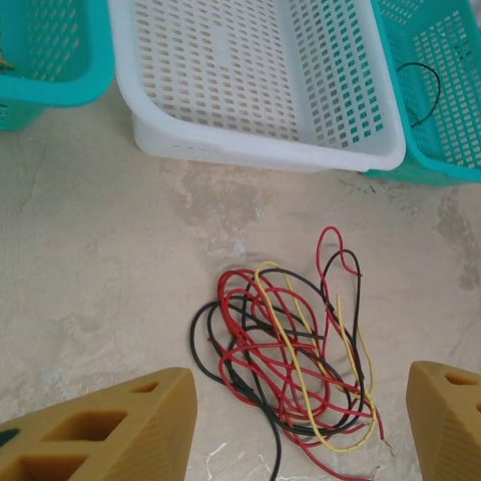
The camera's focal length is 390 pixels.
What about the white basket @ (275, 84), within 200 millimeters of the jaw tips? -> nope
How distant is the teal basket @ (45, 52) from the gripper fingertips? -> Distance from the claw tips to the teal basket @ (45, 52) is estimated at 0.295 meters.
